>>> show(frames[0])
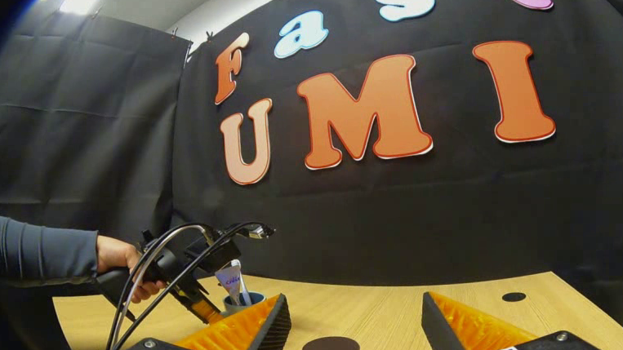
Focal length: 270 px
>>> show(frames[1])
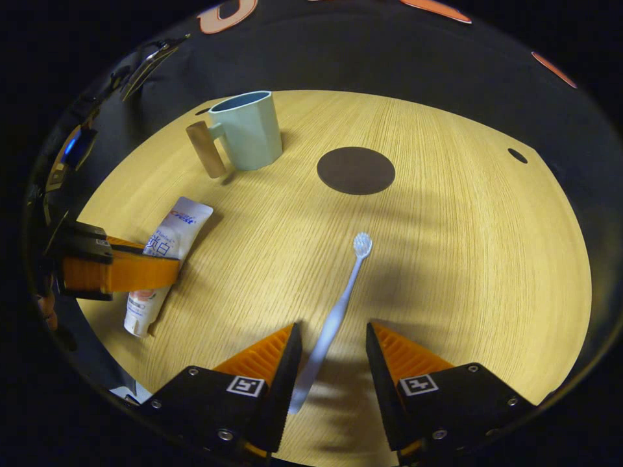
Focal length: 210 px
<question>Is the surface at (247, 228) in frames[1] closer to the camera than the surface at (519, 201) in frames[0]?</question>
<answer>yes</answer>
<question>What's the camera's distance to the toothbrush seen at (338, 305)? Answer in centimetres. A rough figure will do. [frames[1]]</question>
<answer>14</answer>
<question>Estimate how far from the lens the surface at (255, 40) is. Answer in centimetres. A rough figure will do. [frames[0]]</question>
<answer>94</answer>
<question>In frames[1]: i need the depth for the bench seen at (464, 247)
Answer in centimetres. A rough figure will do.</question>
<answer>16</answer>
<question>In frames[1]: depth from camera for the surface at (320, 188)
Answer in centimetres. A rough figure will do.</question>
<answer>21</answer>
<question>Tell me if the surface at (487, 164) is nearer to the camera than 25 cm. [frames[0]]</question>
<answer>no</answer>
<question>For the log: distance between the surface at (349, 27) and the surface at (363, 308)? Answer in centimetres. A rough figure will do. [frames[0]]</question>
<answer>86</answer>
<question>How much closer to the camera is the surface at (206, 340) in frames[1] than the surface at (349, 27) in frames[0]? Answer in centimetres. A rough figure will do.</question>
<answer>55</answer>
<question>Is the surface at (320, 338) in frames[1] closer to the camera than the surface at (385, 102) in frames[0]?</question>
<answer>yes</answer>
